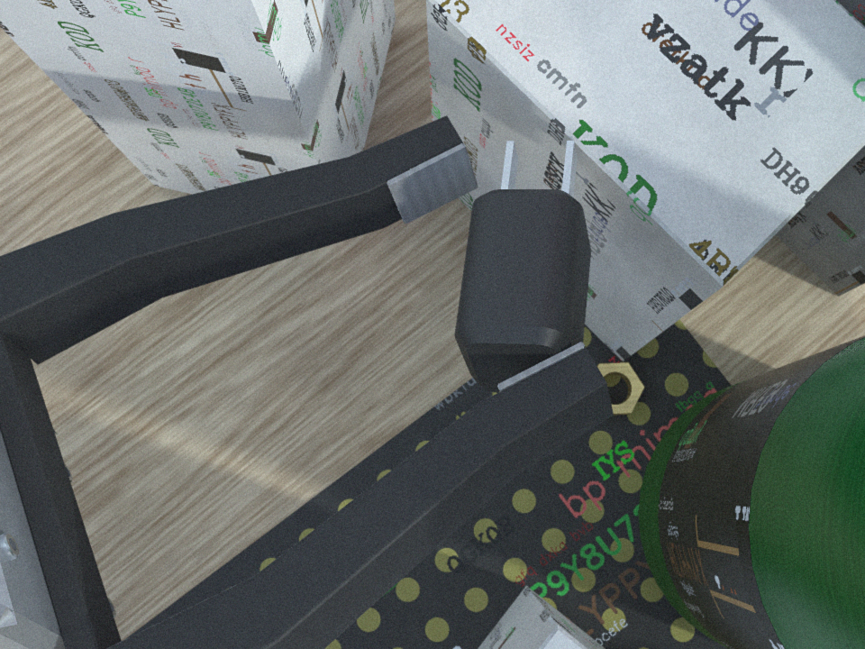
**Question:** What's the z-distance of the plug at (523, 276) from the camera? [cm]
**Answer:** 24.4

**Question:** Tell me the distance from the viewpoint to the point at (325, 366). [cm]
**Answer:** 42.3

**Question:** Identify the one closer to the camera: the point at (545, 379) or the point at (372, 56).
**Answer:** point at (545, 379)

**Question:** The point at (545, 379) to the point at (229, 543), how far? [cm]
**Answer:** 20.5

**Question:** What distance separates the point at (229, 543) from the camera? [cm]
**Answer:** 41.6

